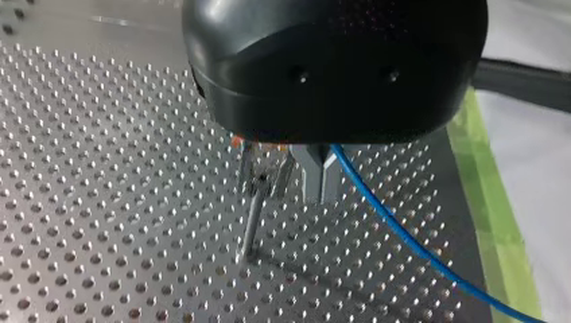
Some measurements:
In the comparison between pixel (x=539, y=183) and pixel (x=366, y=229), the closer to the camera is pixel (x=366, y=229).
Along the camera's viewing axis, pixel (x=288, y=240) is 37.2 cm out.
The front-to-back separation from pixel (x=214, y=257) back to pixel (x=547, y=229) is 7.8 cm.
